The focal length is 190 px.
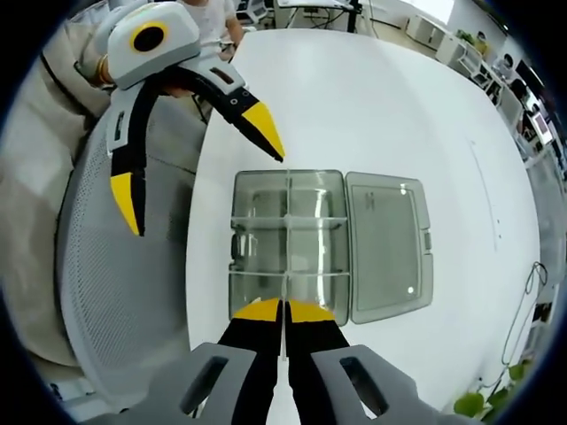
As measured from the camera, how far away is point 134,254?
193 millimetres

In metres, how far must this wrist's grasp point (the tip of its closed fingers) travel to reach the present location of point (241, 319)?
0.05

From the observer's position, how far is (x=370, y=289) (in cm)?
17.6

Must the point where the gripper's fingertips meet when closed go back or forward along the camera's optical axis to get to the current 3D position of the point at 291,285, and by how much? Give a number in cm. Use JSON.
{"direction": "forward", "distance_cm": 8.2}

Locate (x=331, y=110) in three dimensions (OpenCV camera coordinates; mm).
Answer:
(80, -179, 272)

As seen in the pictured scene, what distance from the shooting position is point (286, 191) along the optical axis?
237mm

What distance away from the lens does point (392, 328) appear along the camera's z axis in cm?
18.4

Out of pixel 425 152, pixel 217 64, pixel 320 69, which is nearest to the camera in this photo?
pixel 217 64

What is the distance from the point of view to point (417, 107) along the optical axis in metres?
0.28

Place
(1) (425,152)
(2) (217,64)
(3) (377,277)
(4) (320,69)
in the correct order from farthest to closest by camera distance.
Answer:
(4) (320,69) → (1) (425,152) → (3) (377,277) → (2) (217,64)

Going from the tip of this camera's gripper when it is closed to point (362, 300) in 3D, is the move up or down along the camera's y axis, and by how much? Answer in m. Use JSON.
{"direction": "down", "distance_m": 0.028}

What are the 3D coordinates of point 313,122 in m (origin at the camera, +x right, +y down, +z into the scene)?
(0.045, -0.148, 0.266)

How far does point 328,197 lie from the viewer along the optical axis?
0.760ft

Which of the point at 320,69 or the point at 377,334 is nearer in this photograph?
the point at 377,334

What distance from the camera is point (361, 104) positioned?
27.6 cm

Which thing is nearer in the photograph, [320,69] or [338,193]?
[338,193]

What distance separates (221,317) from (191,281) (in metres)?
0.06

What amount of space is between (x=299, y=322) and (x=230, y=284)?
110 mm

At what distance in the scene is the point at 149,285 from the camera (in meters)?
0.20

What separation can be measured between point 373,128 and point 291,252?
23.7 centimetres

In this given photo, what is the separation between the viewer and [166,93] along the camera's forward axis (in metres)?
0.13

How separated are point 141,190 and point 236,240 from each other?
104 millimetres

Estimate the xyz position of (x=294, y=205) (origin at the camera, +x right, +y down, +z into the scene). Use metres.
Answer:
(0.013, -0.013, 0.232)

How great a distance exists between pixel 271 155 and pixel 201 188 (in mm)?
152

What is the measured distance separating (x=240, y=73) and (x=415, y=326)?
56.9 centimetres

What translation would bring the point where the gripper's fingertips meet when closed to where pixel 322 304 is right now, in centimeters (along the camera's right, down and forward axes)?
(4.1, 4.2, 7.4)

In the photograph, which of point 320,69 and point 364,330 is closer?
point 364,330
